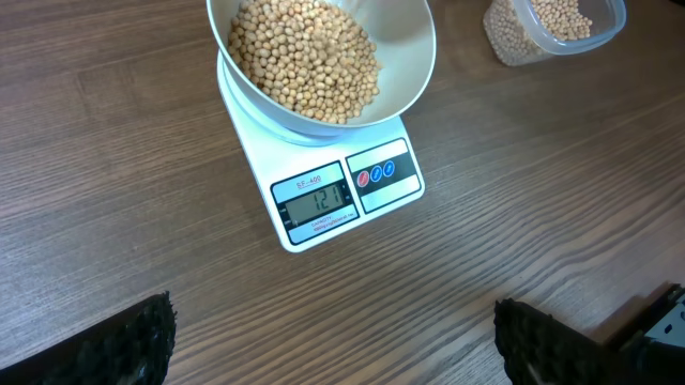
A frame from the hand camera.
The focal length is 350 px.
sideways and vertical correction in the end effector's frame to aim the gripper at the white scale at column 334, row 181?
Left 0.008 m and down 0.054 m.

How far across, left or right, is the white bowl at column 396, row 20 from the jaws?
Right 0.046 m.

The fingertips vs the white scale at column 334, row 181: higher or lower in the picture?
Lower.

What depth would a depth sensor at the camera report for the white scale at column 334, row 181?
Roughly 0.309 m.

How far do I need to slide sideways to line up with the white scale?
Left 0.008 m.

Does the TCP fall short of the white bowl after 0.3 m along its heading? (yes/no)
No.

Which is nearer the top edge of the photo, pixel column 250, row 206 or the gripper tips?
Pixel column 250, row 206.

